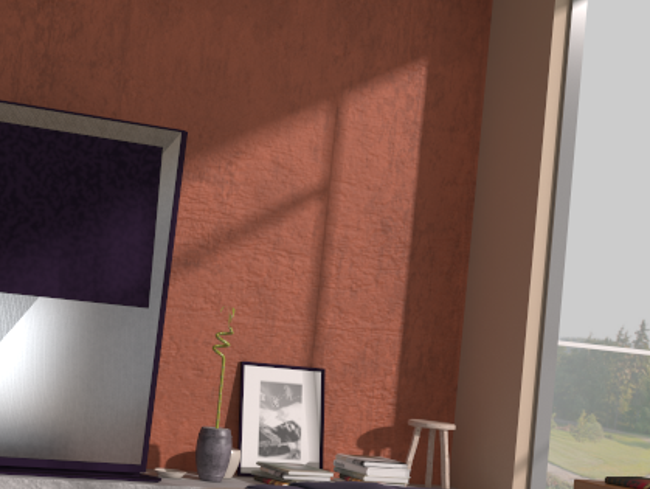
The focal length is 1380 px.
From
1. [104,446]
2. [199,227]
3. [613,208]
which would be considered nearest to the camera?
[104,446]

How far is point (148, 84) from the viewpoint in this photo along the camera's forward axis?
21.6 feet

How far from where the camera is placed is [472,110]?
7412mm

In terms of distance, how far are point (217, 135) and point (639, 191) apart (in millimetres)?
17669

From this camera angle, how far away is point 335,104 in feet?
23.1

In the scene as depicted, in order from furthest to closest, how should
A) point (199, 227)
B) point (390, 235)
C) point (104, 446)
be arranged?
point (390, 235) → point (199, 227) → point (104, 446)

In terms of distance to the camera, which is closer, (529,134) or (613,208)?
(529,134)

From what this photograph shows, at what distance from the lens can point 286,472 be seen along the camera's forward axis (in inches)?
250

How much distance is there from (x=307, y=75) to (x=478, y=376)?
1788mm

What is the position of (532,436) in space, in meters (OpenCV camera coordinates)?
(1.02, 0.95, 6.85)

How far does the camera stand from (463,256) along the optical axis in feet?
24.2

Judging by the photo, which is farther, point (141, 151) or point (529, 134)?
point (529, 134)

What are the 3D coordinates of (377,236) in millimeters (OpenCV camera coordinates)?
(272, -41, 7143)

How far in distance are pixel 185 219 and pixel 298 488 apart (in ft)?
10.3

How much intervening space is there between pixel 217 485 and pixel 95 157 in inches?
61.8

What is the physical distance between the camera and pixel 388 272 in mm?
7167

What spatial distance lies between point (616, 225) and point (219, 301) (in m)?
17.6

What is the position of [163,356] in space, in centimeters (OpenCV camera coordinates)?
(-78, 54, 661)

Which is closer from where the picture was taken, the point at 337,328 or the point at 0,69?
the point at 0,69

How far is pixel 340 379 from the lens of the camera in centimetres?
703

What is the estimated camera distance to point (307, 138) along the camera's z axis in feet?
22.9

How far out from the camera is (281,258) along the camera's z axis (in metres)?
6.89

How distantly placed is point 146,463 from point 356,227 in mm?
1735
